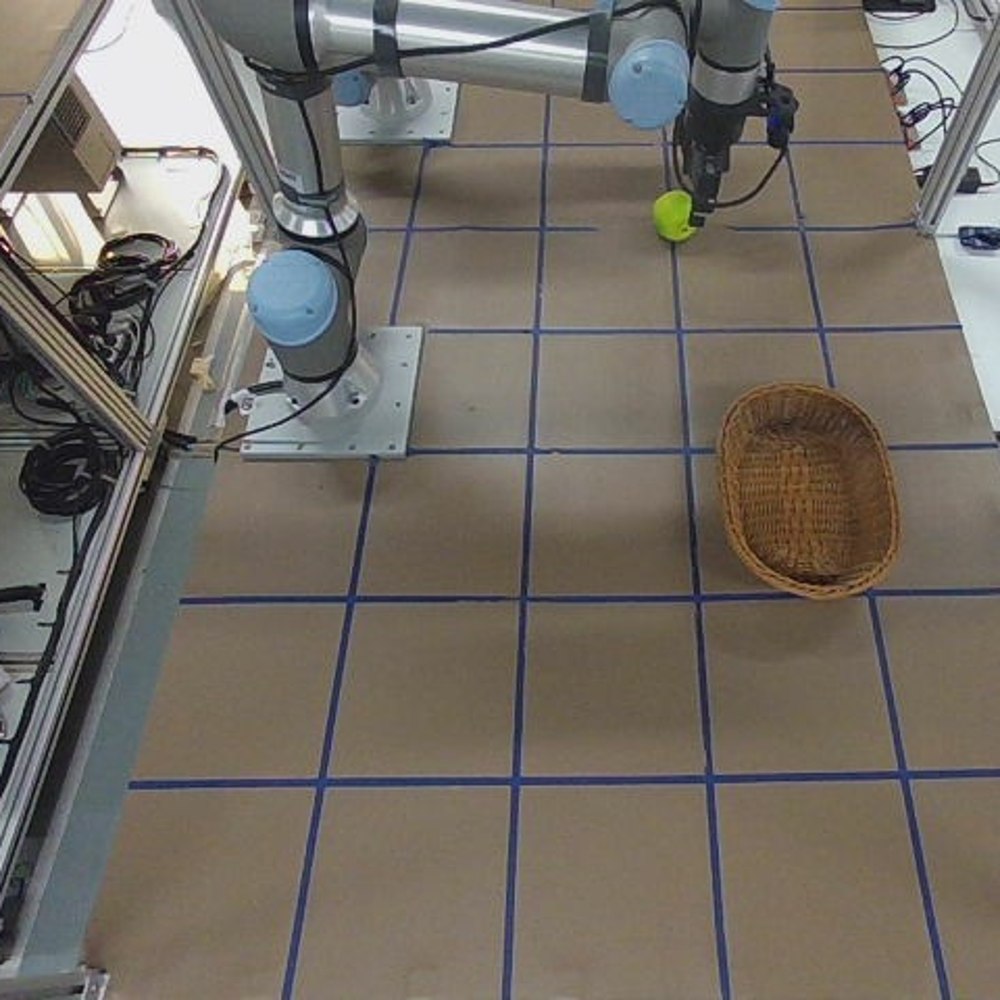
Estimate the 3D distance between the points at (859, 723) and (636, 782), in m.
0.293
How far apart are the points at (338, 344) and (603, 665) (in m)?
0.581
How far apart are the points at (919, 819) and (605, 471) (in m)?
0.616
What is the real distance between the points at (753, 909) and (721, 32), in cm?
96.9
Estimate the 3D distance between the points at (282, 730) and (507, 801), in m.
0.304
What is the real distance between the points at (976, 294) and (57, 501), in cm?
213.4
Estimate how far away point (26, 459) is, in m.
1.917
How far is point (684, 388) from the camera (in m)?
1.242
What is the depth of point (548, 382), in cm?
125.1
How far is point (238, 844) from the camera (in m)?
0.912
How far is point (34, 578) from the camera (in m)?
1.788
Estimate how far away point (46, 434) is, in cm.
195.9
